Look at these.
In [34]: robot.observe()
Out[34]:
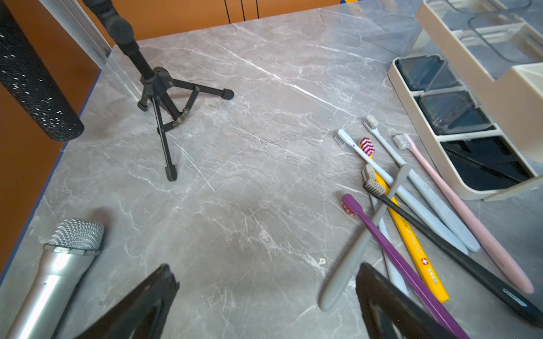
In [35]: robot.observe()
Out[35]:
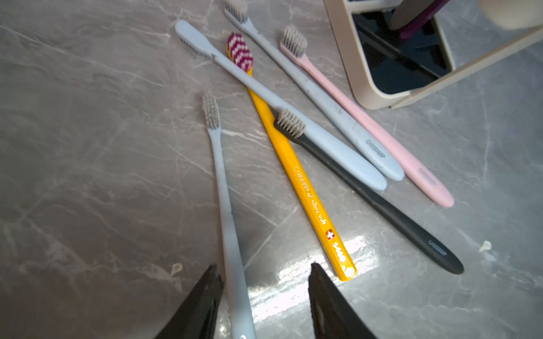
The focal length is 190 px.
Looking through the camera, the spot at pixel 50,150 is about 4.7 inches away.
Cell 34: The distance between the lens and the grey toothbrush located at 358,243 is 8.3 inches.
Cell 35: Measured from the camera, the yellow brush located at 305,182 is 5.3 inches away.
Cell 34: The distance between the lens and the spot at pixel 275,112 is 12.4 inches.
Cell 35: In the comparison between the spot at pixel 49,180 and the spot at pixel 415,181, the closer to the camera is the spot at pixel 49,180.
